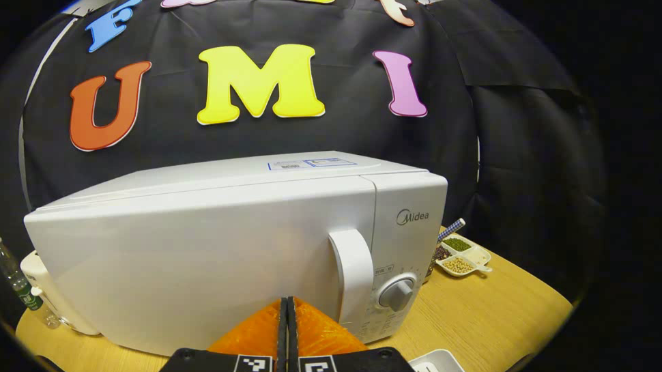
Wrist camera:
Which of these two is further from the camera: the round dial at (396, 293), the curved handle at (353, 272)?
The round dial.
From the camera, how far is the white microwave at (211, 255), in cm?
Approx. 10.5 cm.
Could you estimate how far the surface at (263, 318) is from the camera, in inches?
Approx. 3.9 in.
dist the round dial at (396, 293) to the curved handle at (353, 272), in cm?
Approx. 7.5 cm.
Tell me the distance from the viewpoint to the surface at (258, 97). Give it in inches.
Approx. 20.2 in.
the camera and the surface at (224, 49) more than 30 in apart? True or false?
False.
